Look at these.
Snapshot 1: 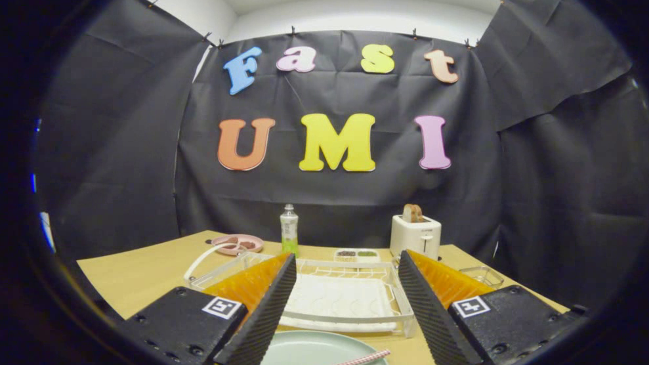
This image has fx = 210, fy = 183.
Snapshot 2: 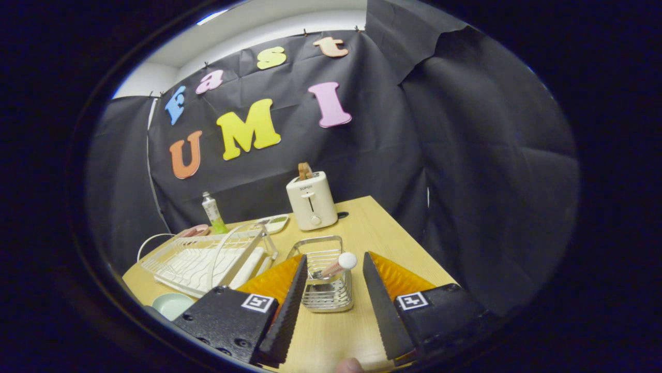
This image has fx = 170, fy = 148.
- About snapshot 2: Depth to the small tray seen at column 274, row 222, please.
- Around 56.3 centimeters.
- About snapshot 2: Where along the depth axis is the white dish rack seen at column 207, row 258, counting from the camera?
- Around 30.7 centimeters.
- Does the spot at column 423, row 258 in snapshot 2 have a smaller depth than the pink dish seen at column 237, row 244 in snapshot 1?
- Yes.
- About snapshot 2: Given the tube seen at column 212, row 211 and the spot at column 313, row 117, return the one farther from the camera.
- The spot at column 313, row 117.
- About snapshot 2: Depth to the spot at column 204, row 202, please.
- Around 49.3 centimeters.
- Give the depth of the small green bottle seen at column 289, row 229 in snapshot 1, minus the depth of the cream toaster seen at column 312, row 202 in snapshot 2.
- 21.4 centimeters.
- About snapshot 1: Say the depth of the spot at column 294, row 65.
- Around 96.9 centimeters.
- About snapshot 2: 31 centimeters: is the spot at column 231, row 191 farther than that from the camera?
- Yes.
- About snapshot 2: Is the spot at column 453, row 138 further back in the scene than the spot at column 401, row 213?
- No.
